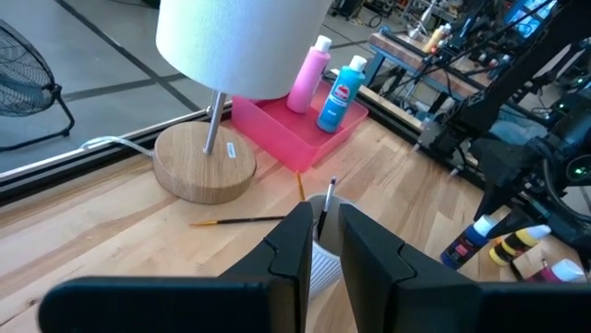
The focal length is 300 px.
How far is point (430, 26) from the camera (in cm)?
226.5
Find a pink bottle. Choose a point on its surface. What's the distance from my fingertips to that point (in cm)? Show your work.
Where the fingertips would meet: at (325, 221), depth ≈ 11.0 cm
Pink bottle: at (317, 60), depth ≈ 59.9 cm
Forward = object depth - fingertip depth = 59.9 - 11.0 = 48.9 cm
Right of the fingertips ≈ 3.0 cm
Down from the fingertips ≈ -23.6 cm
Distance = sqrt(forward^2 + right^2 + down^2) = sqrt(48.9^2 + 3.0^2 + (-23.6)^2) = 54.4 cm
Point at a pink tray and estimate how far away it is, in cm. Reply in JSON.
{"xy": [283, 130], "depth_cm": 48.7}
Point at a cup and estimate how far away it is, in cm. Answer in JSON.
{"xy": [327, 272], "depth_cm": 28.5}
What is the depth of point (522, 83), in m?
0.58
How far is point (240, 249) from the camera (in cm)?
36.6
